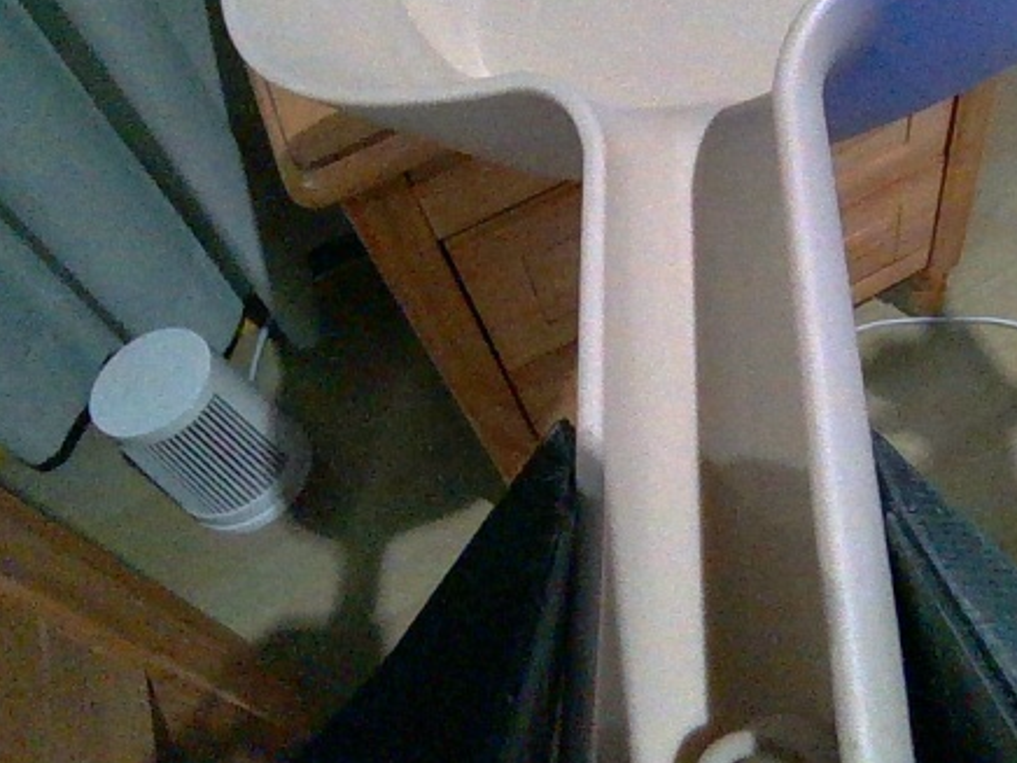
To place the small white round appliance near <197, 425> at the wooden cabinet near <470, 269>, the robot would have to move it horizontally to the right in the image.
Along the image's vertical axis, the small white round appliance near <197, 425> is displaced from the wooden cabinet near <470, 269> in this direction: down.
